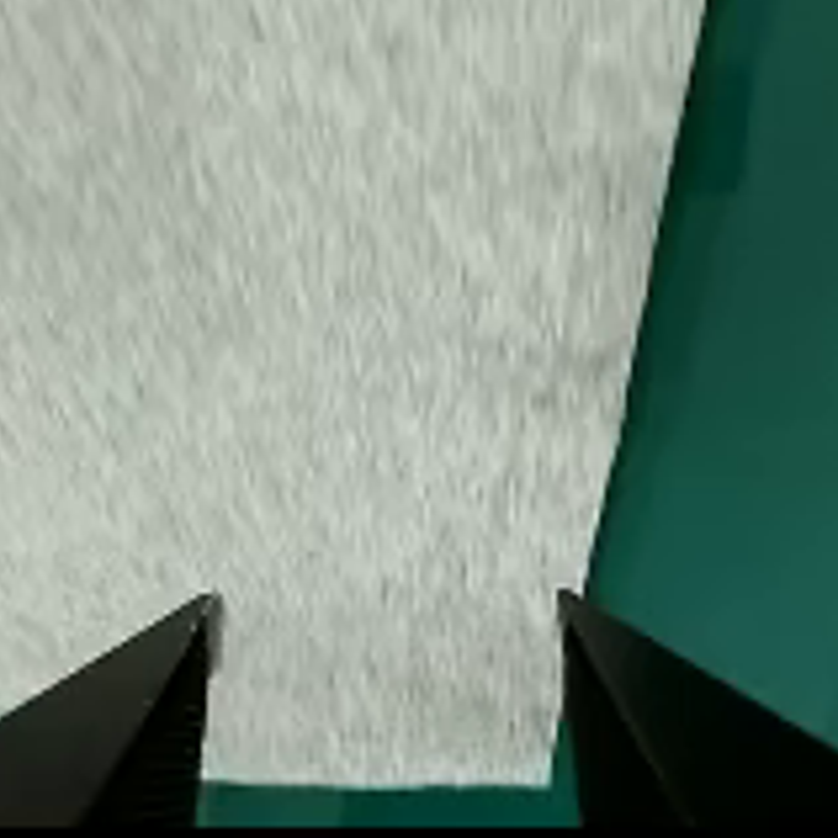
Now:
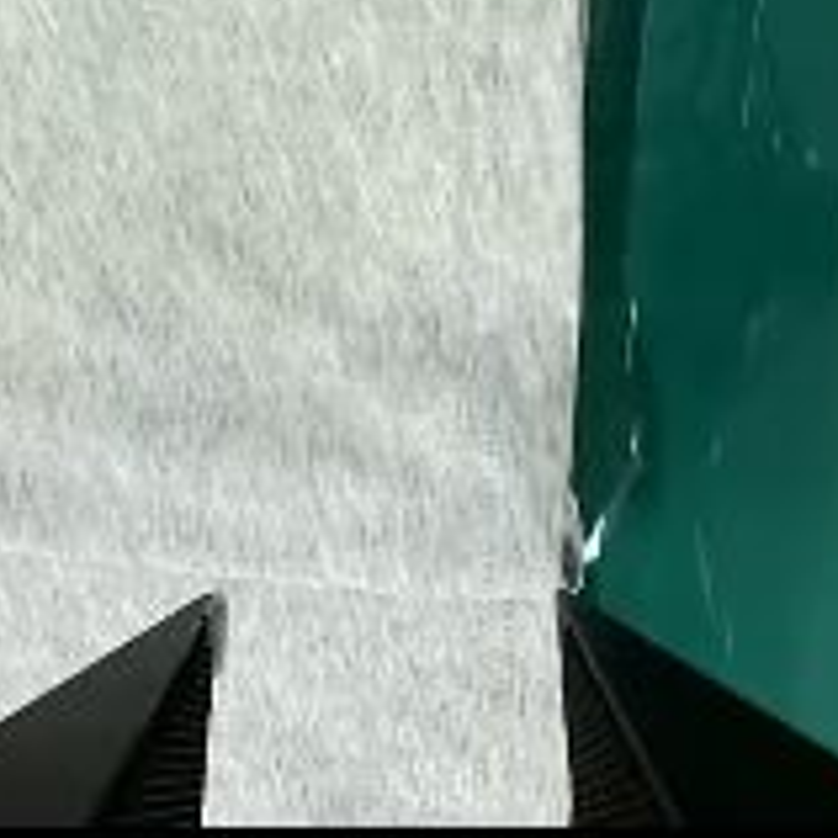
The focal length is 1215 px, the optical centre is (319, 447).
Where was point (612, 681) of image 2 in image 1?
on the gripper
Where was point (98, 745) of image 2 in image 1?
on the gripper
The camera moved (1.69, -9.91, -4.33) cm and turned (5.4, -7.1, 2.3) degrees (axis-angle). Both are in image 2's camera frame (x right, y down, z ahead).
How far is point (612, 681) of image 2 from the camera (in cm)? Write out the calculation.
Match in image 1: it moves with the camera, so can't triangulate
Depth by eye: about 14.7 cm
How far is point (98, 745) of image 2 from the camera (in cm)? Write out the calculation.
Match in image 1: it moves with the camera, so can't triangulate
Depth by eye: about 12.2 cm
